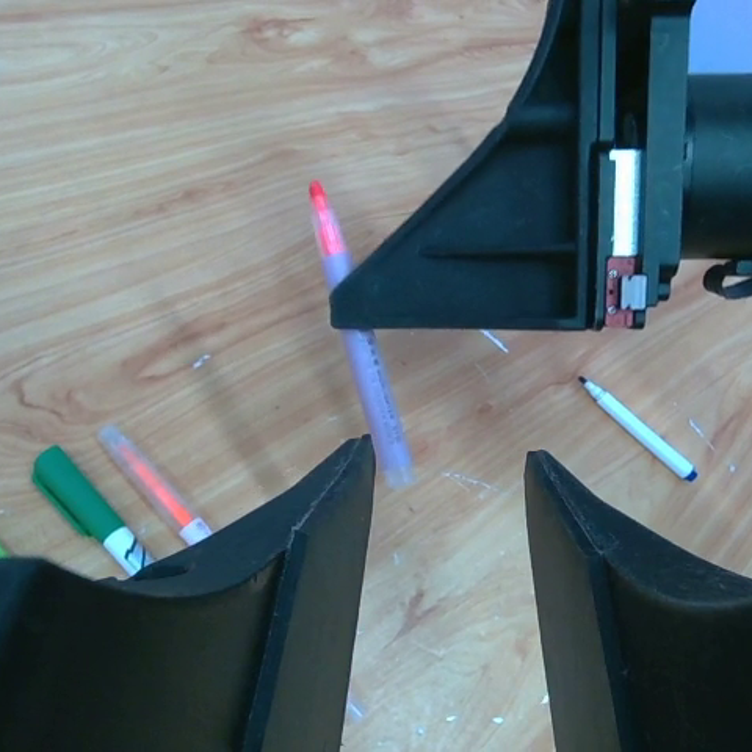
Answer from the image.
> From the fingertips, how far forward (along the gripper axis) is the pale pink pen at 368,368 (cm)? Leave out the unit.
5.2
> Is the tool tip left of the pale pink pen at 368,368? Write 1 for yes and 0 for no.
0
